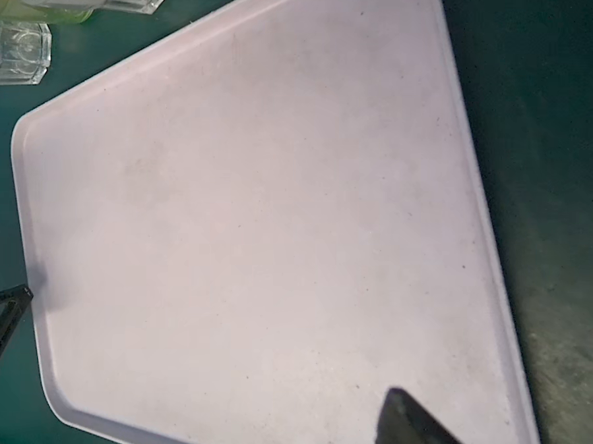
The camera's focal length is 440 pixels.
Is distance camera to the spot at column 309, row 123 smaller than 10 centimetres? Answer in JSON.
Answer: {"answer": false}
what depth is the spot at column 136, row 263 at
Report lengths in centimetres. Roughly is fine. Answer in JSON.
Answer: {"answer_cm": 33}
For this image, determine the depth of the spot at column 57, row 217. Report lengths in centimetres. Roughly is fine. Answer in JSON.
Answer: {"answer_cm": 37}
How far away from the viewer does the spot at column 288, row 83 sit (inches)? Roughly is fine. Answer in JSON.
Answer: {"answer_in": 10}
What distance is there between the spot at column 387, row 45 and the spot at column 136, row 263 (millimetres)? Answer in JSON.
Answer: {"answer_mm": 224}
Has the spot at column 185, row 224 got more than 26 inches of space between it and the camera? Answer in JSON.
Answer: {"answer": false}
